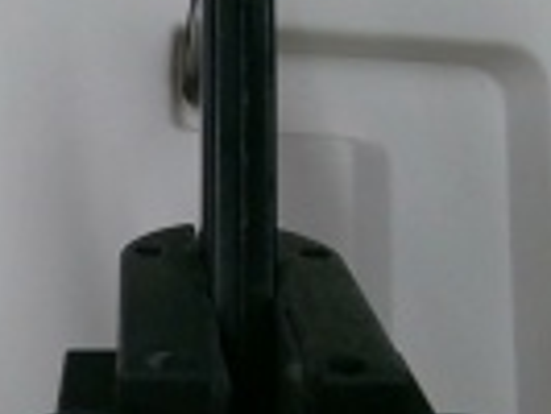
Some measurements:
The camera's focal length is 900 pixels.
the spot at pixel column 225, row 300 z distance from camera:
9.4 centimeters
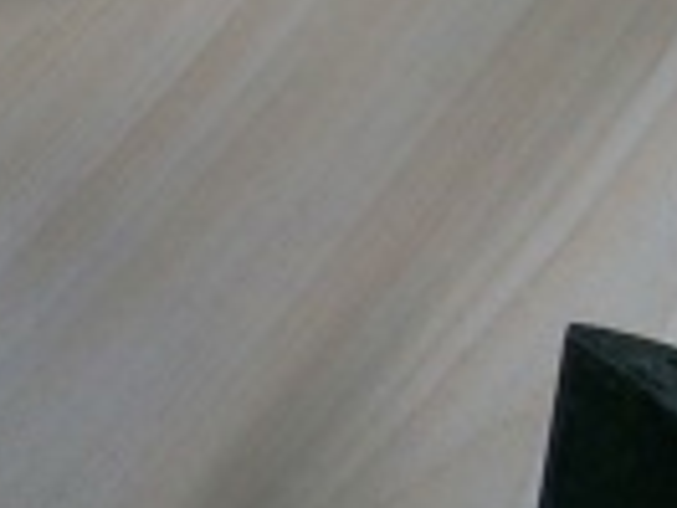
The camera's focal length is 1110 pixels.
the spot at pixel column 371, row 320 z distance from camera:
17.3 centimeters
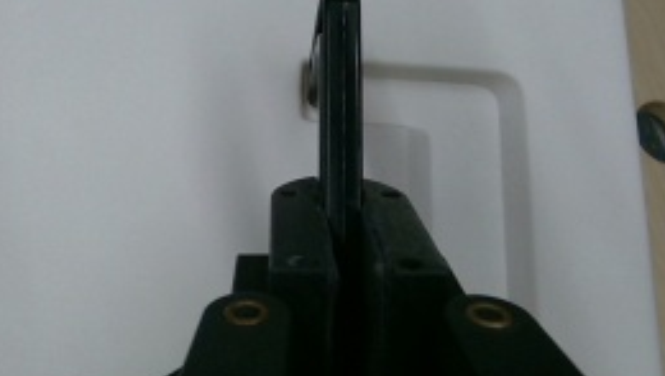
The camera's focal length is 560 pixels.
the spot at pixel column 297, row 147 z distance from camera:
12.6 centimeters
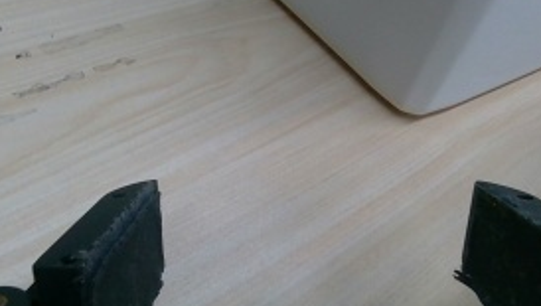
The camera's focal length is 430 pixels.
the spot at pixel column 435, row 147 z distance from camera:
19.1 centimeters
